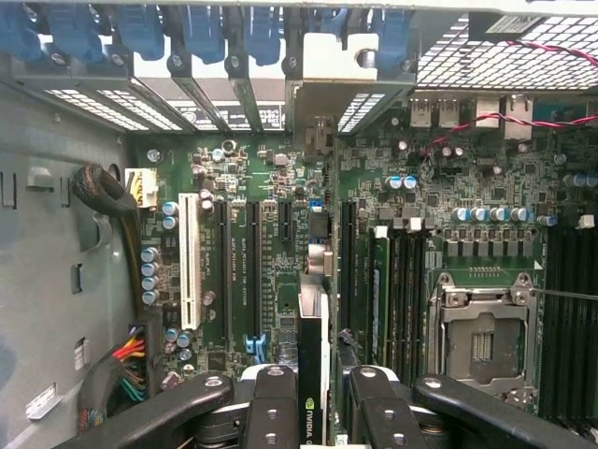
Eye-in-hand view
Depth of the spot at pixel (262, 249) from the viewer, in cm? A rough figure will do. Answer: Depth: 24 centimeters.
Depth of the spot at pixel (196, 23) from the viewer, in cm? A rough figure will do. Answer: Depth: 11 centimeters.
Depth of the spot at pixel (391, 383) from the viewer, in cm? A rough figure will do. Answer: Depth: 10 centimeters.
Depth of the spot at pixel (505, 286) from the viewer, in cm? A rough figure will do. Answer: Depth: 25 centimeters.
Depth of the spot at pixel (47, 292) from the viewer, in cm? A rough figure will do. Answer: Depth: 16 centimeters.
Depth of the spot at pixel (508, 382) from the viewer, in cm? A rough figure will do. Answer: Depth: 25 centimeters.
